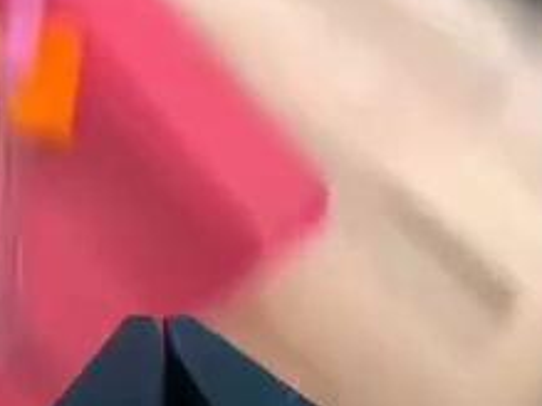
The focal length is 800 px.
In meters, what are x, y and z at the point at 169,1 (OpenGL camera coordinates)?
(-0.055, 0.107, -0.427)

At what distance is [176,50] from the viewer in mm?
398

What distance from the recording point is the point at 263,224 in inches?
15.54

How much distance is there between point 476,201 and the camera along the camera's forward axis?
16.54 inches

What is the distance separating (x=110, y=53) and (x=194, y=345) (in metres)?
0.332

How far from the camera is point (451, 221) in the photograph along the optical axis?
0.414 m

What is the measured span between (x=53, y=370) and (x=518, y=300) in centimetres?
21.9

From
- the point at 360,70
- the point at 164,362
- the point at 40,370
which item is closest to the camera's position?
the point at 164,362

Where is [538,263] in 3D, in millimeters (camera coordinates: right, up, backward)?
(123, -29, -415)

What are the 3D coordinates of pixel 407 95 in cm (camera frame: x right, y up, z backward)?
(6.6, 5.5, -43.4)

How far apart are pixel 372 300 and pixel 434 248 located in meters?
0.041

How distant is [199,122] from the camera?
0.402 metres

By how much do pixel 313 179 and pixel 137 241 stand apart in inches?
3.60

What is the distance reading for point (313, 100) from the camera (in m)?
0.423

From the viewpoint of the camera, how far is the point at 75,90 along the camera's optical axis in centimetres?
39.3

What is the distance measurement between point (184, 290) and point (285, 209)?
64mm

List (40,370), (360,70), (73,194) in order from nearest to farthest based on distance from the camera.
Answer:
(40,370) < (73,194) < (360,70)

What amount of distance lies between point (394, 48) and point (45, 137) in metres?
0.187

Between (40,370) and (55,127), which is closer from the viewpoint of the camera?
(40,370)

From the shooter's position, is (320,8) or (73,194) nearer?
(73,194)

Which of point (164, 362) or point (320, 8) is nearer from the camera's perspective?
point (164, 362)

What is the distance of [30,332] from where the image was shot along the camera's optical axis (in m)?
0.355

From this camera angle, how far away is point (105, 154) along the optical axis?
39.1 cm
